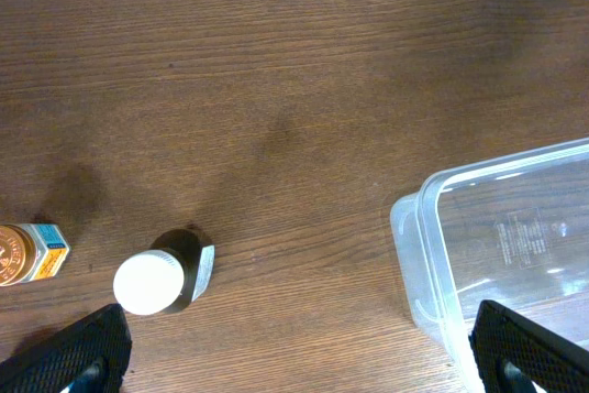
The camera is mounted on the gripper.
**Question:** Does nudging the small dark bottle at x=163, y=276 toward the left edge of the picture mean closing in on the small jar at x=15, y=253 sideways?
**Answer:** yes

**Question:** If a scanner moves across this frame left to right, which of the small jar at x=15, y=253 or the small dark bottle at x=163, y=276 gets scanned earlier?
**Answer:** the small jar

